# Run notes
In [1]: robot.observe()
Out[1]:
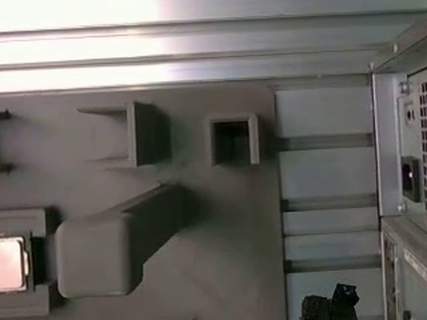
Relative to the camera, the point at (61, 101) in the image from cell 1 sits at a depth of 358 mm.
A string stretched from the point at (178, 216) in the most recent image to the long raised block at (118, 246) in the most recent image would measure 133 mm.
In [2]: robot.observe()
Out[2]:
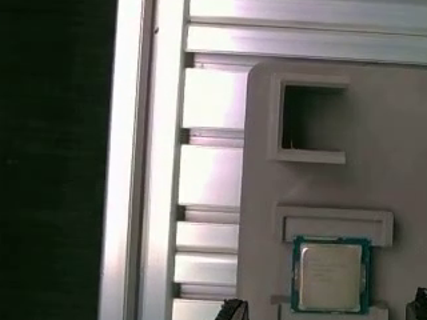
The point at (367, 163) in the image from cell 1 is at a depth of 338 mm.
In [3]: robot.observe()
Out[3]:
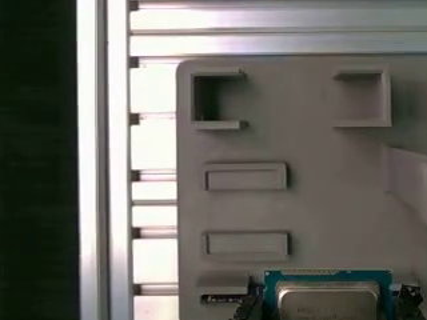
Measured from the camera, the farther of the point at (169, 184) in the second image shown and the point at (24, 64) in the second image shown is the point at (24, 64) in the second image shown.
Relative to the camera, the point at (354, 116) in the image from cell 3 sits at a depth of 353 mm.
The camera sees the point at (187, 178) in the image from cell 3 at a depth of 374 mm.
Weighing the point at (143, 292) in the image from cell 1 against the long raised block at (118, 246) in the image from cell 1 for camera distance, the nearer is the long raised block at (118, 246) in the image from cell 1.
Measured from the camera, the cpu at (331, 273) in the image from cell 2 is 254 mm away.
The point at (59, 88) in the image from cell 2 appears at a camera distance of 1171 mm.
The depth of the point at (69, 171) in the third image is 1281 mm.
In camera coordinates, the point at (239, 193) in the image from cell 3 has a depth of 369 mm.
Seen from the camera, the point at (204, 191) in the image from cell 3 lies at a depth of 372 mm.
